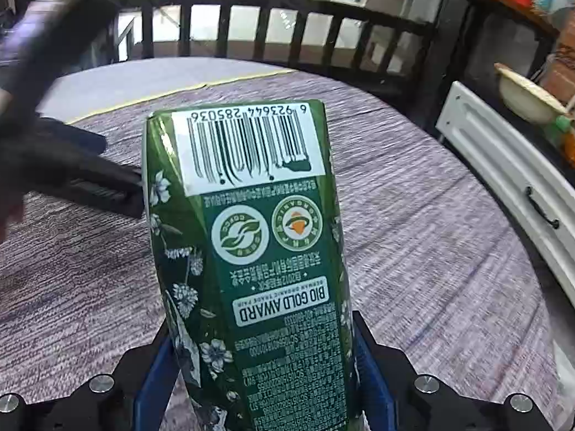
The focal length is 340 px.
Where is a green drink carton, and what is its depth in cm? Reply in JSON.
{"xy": [260, 276], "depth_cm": 8.5}
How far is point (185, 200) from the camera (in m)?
0.080
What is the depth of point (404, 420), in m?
0.067
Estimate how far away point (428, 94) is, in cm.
120.7
